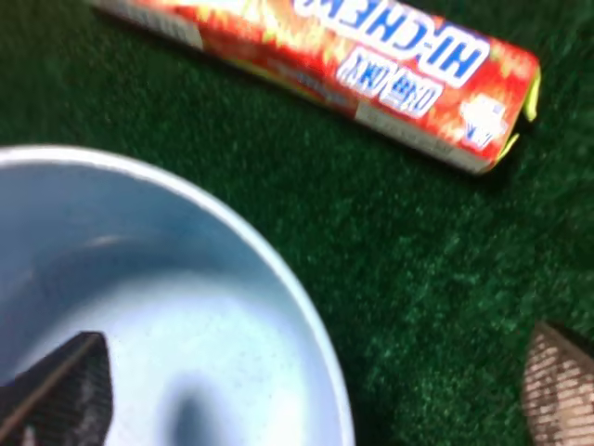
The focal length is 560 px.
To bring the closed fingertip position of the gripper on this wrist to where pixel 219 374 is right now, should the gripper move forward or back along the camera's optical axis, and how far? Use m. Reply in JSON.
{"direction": "forward", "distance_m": 0.032}

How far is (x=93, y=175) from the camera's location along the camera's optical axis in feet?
0.363

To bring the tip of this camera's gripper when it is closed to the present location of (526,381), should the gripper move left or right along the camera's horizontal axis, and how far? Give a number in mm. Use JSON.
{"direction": "right", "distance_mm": 45}

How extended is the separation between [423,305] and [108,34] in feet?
0.394

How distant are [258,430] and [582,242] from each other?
0.104 meters

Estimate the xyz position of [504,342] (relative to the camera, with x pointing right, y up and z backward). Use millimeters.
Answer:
(58, -32, -156)

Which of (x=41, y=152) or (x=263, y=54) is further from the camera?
(x=263, y=54)

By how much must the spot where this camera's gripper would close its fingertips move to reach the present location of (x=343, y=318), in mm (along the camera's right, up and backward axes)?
(9, 5, -37)

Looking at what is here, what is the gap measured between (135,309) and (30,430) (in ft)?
0.238

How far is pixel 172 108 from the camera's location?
16.3 centimetres

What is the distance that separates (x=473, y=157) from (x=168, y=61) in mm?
91

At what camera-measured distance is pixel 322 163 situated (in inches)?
6.35

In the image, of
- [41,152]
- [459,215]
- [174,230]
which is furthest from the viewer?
[459,215]

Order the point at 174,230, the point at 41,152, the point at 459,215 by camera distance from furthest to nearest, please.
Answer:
the point at 459,215, the point at 174,230, the point at 41,152

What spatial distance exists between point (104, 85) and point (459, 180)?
10.6cm

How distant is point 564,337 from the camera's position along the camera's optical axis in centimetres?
10.8

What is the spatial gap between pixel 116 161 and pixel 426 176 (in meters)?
0.091

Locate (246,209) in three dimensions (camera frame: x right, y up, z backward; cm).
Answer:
(-1.4, 0.5, -16.0)

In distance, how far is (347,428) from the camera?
0.357ft

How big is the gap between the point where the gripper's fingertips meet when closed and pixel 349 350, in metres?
0.037

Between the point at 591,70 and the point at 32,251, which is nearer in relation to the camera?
the point at 32,251

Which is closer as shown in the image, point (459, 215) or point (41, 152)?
point (41, 152)

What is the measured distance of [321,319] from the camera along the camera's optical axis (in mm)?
157

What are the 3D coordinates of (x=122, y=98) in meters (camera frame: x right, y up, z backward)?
(-0.050, 0.037, -0.163)

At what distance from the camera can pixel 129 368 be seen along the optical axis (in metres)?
0.152

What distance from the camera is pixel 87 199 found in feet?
0.408

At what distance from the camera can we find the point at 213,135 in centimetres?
16.2
